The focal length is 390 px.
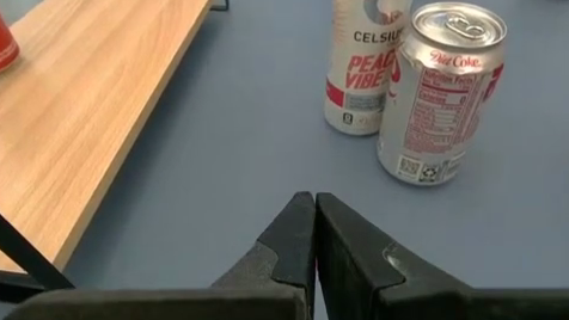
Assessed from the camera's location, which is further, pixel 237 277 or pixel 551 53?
pixel 551 53

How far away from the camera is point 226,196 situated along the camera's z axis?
30.0 centimetres

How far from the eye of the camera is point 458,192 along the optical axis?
0.299 meters

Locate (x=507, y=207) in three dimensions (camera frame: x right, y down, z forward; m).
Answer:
(0.165, 0.035, 0.289)

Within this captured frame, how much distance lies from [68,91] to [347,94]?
227mm

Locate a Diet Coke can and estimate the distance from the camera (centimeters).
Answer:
[441, 93], 23.1 centimeters

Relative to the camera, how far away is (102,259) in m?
0.265

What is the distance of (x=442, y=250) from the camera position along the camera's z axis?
0.266 meters

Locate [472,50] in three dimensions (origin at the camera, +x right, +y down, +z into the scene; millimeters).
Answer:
(105, -61, 215)

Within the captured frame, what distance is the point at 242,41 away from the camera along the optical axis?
1.505 feet

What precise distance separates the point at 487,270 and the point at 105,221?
26.8 cm

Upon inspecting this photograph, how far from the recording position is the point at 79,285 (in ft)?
0.828

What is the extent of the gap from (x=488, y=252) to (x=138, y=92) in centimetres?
28.4

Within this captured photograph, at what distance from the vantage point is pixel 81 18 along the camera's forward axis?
396mm

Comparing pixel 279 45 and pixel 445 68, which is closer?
pixel 445 68

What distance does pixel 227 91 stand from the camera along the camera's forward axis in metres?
0.392

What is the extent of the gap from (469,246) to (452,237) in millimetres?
12

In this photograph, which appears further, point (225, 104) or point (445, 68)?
point (225, 104)
